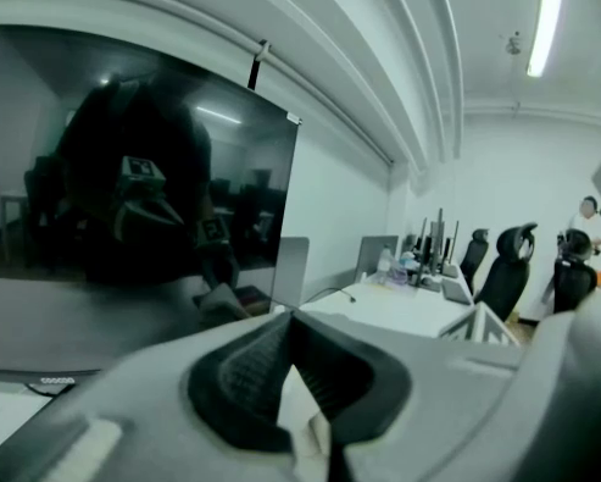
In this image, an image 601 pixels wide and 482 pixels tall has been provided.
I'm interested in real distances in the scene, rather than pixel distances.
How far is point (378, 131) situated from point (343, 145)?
1.135 feet

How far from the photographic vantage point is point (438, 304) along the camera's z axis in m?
0.655

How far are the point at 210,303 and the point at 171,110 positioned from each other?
209 mm

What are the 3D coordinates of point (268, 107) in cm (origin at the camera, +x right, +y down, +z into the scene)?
(-3.5, -16.0, 18.5)

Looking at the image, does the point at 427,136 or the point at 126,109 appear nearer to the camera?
the point at 126,109

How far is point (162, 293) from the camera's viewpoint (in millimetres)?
154

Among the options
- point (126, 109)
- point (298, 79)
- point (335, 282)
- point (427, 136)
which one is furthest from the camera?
point (427, 136)

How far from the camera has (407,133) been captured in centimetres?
125.8

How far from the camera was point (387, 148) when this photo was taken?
1282mm

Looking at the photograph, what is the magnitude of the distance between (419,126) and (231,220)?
1.962 meters

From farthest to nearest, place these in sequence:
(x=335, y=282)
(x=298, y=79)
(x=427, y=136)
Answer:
(x=427, y=136)
(x=335, y=282)
(x=298, y=79)

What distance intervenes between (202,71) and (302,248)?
42.5 cm

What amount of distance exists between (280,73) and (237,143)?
680mm

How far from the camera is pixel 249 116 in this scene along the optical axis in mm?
171

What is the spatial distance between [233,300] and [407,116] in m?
1.511

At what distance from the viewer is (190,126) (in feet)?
0.426

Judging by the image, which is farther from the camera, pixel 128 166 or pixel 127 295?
pixel 127 295

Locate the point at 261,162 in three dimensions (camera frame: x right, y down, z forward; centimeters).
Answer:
(-4.5, -9.2, 20.0)

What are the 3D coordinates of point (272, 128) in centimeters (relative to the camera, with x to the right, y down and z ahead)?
(-3.2, -13.7, 19.7)

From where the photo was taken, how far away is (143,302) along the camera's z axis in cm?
14.0

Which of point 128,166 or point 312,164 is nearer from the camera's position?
point 128,166

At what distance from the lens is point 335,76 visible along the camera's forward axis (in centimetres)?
61.2

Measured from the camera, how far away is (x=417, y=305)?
645mm
